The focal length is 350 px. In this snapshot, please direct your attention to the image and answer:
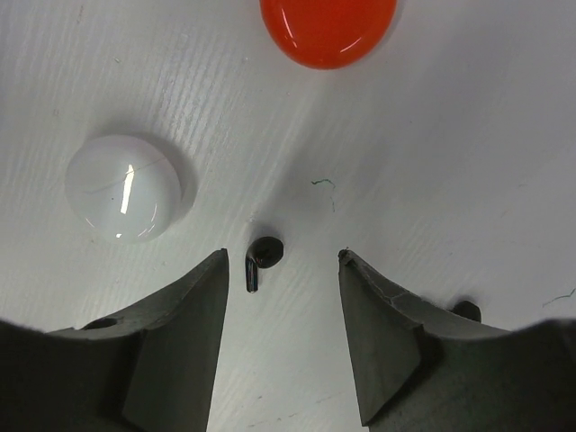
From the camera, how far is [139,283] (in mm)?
184

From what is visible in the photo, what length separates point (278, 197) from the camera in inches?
6.50

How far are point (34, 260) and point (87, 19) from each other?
122 millimetres

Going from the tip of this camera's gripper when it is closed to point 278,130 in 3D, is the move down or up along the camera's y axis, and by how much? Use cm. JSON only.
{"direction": "up", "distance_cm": 5.5}

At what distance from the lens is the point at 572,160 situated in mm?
153

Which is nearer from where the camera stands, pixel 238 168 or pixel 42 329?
pixel 238 168

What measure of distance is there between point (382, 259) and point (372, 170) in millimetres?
46

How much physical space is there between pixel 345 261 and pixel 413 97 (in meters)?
0.076

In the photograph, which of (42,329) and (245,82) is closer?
(245,82)

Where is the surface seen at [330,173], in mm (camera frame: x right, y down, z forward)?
(19, -20, 160)

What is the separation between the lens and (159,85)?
14.9 centimetres

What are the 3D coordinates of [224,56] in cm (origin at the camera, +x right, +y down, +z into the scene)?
(-2.6, -6.7, 14.5)

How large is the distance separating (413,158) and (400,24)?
0.055m

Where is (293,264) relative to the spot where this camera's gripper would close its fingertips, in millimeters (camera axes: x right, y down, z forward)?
(5, 7, 27)

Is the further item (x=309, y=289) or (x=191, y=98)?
(x=309, y=289)

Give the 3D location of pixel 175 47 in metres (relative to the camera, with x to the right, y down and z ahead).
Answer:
(-0.046, -0.070, 0.144)

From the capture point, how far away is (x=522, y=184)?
15.8 cm

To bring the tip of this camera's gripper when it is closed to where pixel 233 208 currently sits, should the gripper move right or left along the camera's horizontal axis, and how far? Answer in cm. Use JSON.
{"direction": "left", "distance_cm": 2.4}

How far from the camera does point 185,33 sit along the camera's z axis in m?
0.142

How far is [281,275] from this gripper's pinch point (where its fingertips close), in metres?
0.033

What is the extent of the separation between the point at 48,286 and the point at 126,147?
3.99 inches

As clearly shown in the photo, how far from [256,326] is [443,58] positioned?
0.510ft

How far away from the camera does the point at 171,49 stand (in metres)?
0.145

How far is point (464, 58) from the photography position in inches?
5.56

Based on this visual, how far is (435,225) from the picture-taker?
0.166 m
